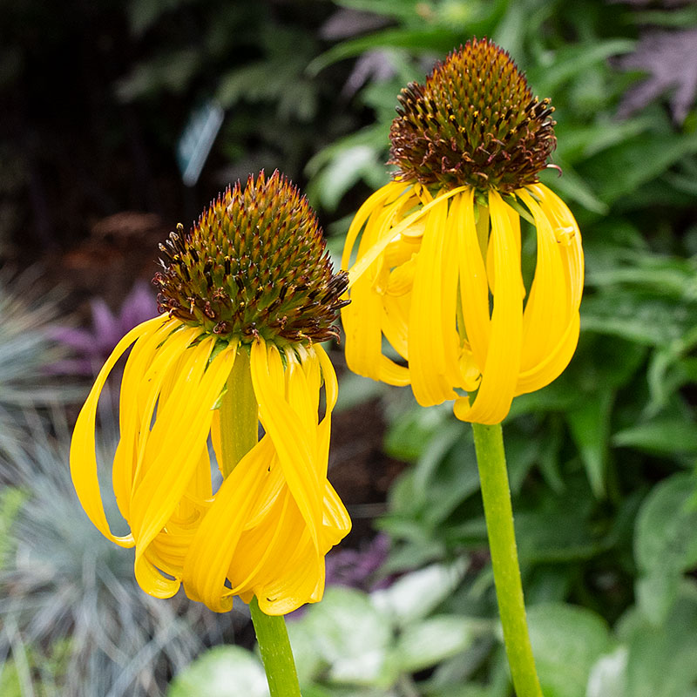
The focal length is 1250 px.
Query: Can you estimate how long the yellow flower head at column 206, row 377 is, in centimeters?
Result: 6.9 cm
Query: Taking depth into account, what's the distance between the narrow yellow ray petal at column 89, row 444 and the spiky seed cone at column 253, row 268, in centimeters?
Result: 4.0 cm
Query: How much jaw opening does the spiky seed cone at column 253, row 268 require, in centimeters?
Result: 2.9 cm
